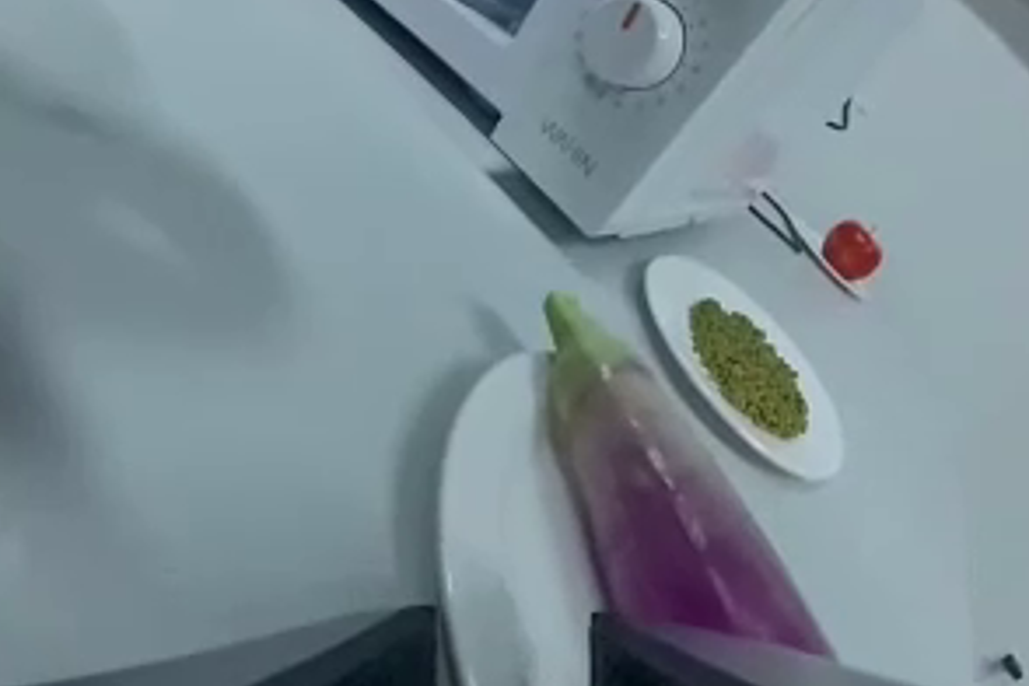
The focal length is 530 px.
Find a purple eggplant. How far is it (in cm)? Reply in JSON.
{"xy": [673, 512], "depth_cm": 13.3}
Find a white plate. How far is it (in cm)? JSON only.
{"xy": [484, 582], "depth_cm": 12.3}
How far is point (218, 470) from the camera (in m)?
0.111
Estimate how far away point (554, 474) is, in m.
0.152
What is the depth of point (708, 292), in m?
0.311
